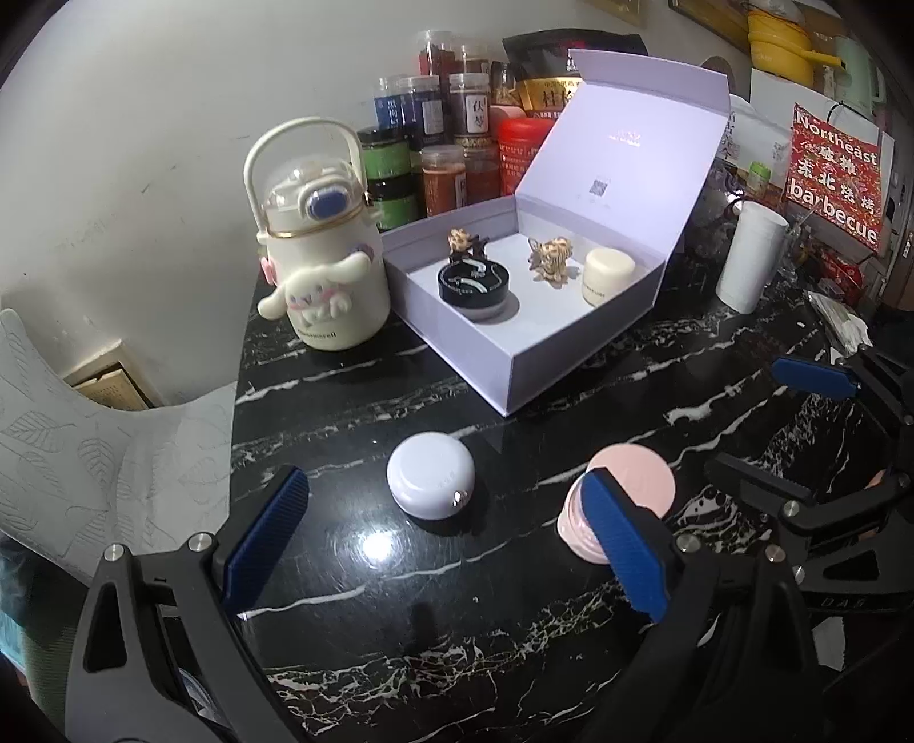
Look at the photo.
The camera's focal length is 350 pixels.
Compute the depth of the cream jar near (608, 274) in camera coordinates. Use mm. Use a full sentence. From where the picture was taken, the cream jar near (608, 274) is about 295 mm away.
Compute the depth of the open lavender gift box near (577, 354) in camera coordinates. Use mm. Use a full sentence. From where the picture was taken, the open lavender gift box near (577, 354) is about 267 mm away.
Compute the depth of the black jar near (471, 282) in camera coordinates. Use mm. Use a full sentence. From where the picture was taken, the black jar near (471, 282) is about 313 mm away.
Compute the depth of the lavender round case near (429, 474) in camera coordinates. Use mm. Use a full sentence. From where the picture was taken, the lavender round case near (429, 474) is about 185 mm away.
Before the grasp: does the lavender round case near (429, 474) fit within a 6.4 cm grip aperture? yep
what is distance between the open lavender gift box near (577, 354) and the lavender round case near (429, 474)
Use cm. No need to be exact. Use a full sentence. The 3D distance between the open lavender gift box near (577, 354) and the lavender round case near (429, 474) comes to 16 cm.
